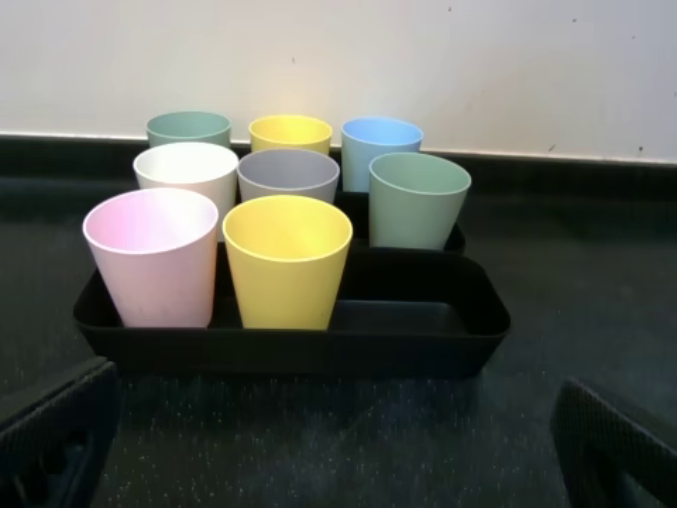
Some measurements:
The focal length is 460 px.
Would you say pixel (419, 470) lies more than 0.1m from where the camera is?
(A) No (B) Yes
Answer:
(B) Yes
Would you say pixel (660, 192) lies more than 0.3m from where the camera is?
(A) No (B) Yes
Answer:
(B) Yes
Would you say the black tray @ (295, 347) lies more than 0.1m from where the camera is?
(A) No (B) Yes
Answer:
(B) Yes
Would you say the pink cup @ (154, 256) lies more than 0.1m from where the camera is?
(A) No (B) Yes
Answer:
(B) Yes
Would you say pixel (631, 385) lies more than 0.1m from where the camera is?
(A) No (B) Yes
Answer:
(B) Yes
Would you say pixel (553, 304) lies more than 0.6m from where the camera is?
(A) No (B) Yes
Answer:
(A) No
